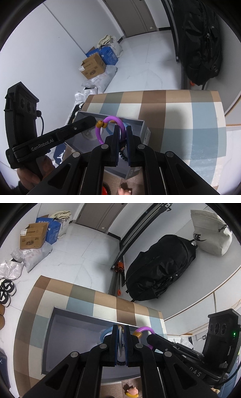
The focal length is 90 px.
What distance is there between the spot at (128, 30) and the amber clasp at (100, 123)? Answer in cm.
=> I'd say 247.0 cm.
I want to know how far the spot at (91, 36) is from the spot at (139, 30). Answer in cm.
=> My estimate is 124.8 cm.
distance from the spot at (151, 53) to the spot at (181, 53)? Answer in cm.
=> I'd say 91.6 cm.
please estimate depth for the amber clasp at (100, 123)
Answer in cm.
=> 12.8 cm, roughly.
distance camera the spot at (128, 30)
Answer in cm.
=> That's 175.1 cm.
